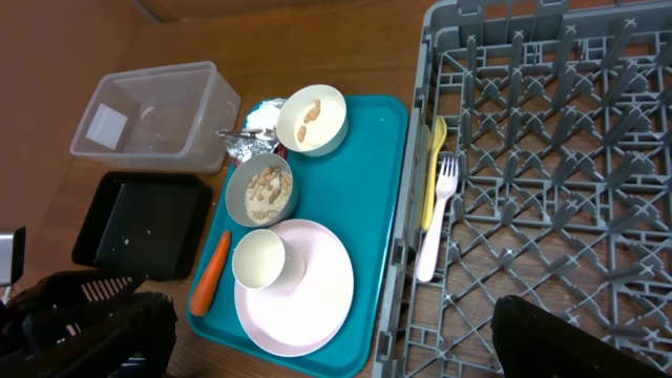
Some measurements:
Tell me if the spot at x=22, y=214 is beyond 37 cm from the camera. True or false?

true

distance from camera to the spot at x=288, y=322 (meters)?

0.476 m

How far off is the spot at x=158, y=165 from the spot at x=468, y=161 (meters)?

0.531 m

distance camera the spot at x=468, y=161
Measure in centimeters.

45.8 cm

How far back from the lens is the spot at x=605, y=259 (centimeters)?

36.2 cm

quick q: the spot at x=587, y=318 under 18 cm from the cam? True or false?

false

